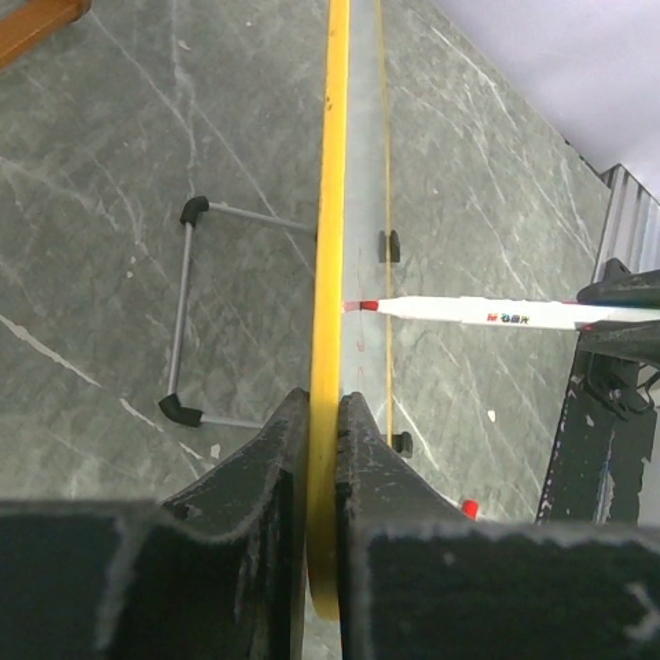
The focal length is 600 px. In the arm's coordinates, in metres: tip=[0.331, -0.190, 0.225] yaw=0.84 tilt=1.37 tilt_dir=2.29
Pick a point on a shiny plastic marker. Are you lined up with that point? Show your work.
Shiny plastic marker: pixel (546, 315)
Where the gripper would land, going straight down: (128, 516)
Offset right in the picture ≈ 0.082 m
Offset up in the picture ≈ 0.047 m
Picture right, in the arm's axes = (cos(yaw), sin(yaw)) = (cos(0.84), sin(0.84)) = (0.667, 0.745)
Picture up, in the arm's axes = (-sin(yaw), cos(yaw)) = (-0.745, 0.667)
Move = offset right × picture right + offset up × picture up = 0.082 × (0.667, 0.745) + 0.047 × (-0.745, 0.667) = (0.020, 0.092) m
Goal = tip + move = (0.331, -0.190) + (0.020, 0.092) = (0.351, -0.098) m
Length of the move = √(0.020² + 0.092²) = 0.094 m
Lined up (within 0.02 m)? 0.094 ≥ 0.02, so no
